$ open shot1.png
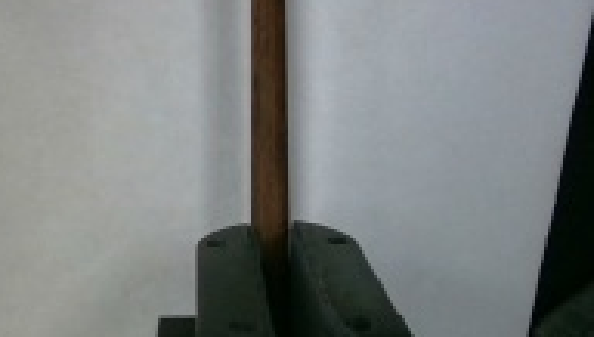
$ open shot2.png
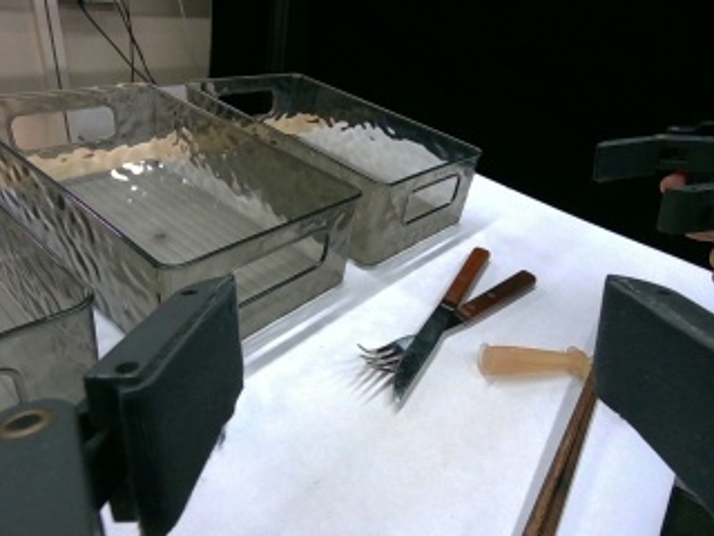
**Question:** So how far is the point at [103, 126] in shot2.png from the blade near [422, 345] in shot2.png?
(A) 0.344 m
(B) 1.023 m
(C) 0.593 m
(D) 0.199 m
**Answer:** A

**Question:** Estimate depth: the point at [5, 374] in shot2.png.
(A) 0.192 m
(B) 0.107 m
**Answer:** A

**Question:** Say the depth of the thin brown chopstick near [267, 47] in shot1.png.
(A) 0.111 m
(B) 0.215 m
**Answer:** A

